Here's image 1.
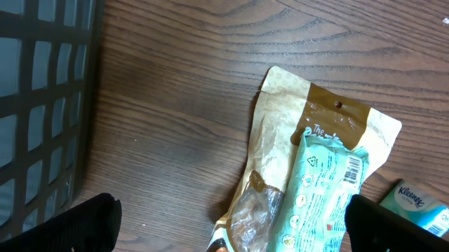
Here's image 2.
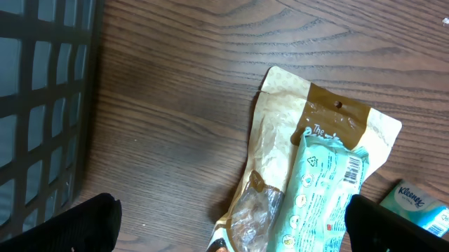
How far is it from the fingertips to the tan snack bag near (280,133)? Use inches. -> around 5.1 inches
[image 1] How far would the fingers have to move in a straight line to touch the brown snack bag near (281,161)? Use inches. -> around 5.1 inches
